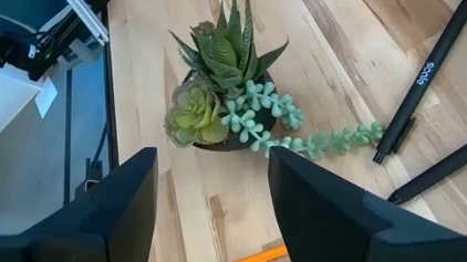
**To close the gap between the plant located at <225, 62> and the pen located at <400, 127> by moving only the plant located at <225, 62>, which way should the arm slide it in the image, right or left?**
right

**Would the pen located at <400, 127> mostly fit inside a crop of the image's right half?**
yes

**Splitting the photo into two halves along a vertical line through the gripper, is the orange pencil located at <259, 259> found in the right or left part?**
right

